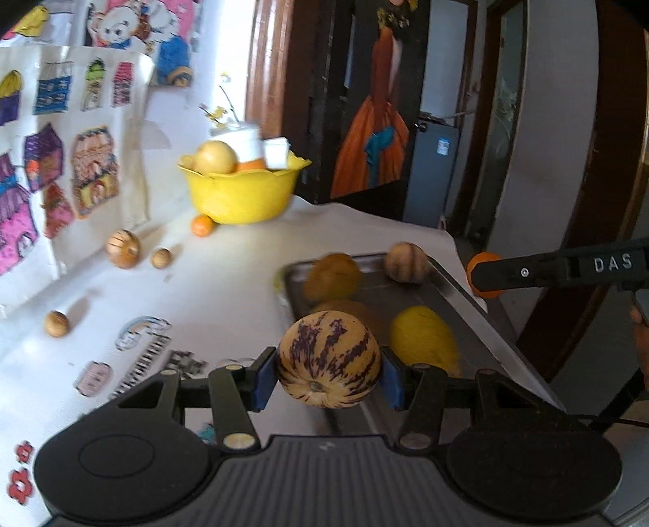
dist the spot at (458,243) to the spot at (545,305)?
1) 5.624 meters 2) 2.852 meters 3) 1.446 meters 4) 11.092 meters

3

Which object lies further away from the lens, the spot at (545,305) or the spot at (458,243)?
1) the spot at (545,305) 2) the spot at (458,243)

2

In this picture, how far from the camera is the spot at (169,183)?
1) 0.912 meters 2) 0.436 meters 3) 0.631 meters

2

Give me the range from the camera to the spot at (223,116).
1) 0.442 meters 2) 0.711 meters

1

How far off is the spot at (445,166) from whoever took this picture?
1) 1.739 meters 2) 2.505 meters 3) 1.208 meters

1

How far away does the spot at (424,105) sit from the point where this was shot?
1) 1.934 meters 2) 0.990 meters 3) 0.506 meters

1

How far does the camera sit from the spot at (323,169)?
1) 0.814 meters 2) 1.383 meters

1

Measure the spot at (424,105) to the spot at (445,166), straight line.
1) 0.634 meters 2) 0.327 meters 3) 0.169 meters 4) 0.087 meters

1

